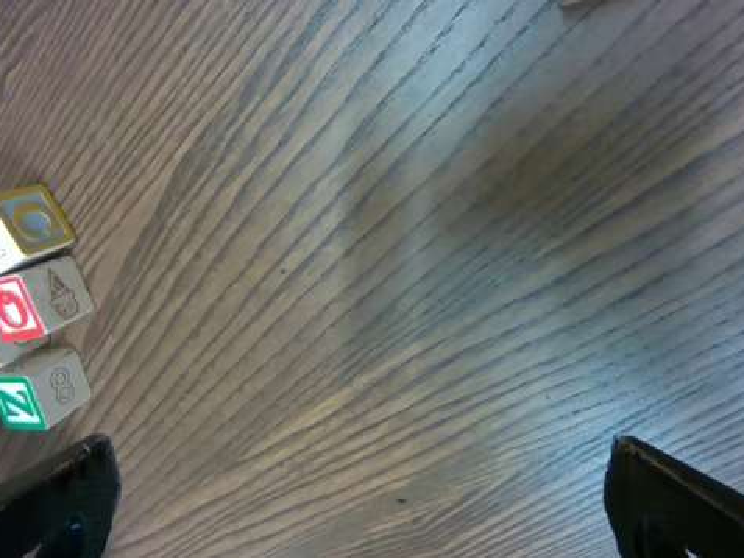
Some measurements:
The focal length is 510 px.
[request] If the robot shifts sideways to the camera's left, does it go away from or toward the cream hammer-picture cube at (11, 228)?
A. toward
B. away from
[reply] A
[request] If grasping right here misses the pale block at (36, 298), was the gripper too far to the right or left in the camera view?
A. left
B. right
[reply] B
